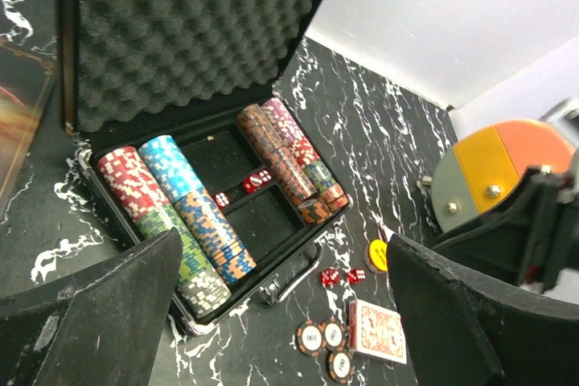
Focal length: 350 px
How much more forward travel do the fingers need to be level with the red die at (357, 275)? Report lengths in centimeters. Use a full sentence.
The approach depth from the fingertips to the red die at (357, 275) is about 14.4 cm.
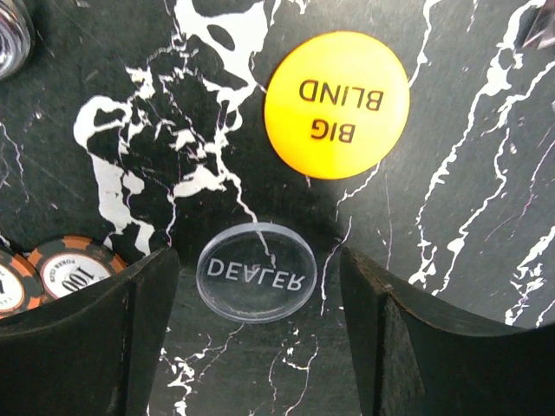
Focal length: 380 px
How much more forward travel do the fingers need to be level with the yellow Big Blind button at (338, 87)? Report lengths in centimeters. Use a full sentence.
The approach depth from the fingertips to the yellow Big Blind button at (338, 87) is about 2.6 cm.
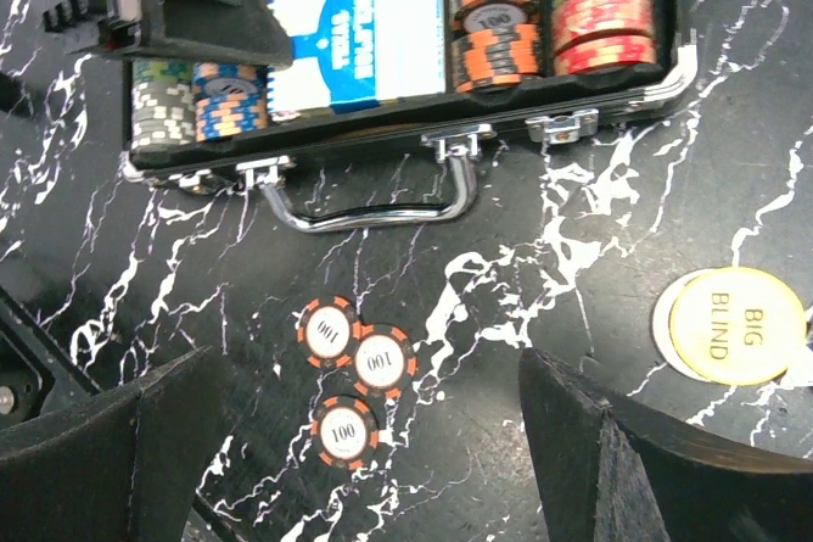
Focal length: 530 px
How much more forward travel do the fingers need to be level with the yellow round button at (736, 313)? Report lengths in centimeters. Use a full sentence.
The approach depth from the fingertips to the yellow round button at (736, 313) is about 4.9 cm.
